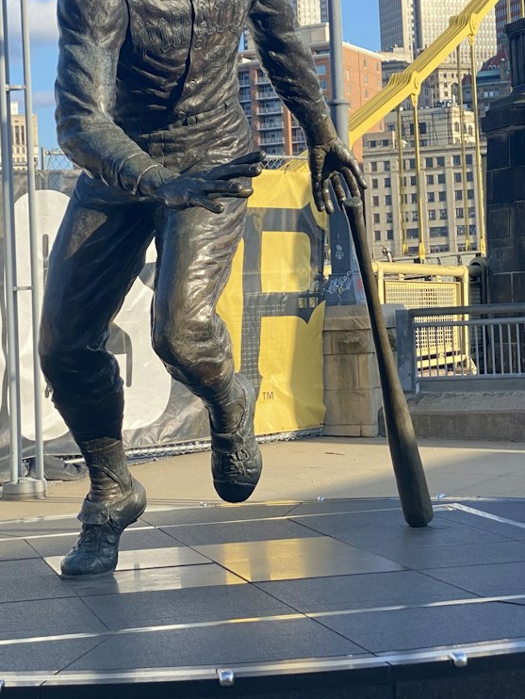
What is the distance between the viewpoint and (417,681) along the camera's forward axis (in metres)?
3.74

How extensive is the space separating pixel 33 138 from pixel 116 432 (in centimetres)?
452

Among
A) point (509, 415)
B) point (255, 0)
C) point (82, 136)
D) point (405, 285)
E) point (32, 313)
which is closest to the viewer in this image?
point (82, 136)

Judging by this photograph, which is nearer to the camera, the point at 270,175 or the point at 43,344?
the point at 43,344

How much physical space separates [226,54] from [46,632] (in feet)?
7.40

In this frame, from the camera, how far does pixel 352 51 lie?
75.4 m

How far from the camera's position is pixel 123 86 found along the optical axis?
16.5 feet

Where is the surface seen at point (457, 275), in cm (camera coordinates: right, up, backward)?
(332, 126, -2312)

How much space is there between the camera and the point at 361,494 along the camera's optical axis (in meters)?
9.03

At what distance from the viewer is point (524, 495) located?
8.73 m

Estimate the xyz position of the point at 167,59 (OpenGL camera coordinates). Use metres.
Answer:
(-0.35, 1.07, -4.96)

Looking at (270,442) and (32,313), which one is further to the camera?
(270,442)

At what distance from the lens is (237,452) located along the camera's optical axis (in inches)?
205

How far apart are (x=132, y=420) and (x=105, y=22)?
6771 mm

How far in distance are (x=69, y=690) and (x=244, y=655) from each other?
1.68 ft

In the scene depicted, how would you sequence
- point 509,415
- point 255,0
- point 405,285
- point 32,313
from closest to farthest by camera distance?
1. point 255,0
2. point 32,313
3. point 509,415
4. point 405,285

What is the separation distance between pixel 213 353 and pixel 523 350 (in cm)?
989

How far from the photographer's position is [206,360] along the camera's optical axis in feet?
15.9

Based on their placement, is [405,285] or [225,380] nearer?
[225,380]

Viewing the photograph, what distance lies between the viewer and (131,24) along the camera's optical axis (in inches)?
190

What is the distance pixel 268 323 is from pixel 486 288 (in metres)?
9.06

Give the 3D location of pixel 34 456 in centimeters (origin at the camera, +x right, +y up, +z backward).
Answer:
(-172, -80, -1027)

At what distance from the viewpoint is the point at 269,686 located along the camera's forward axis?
3.68 metres
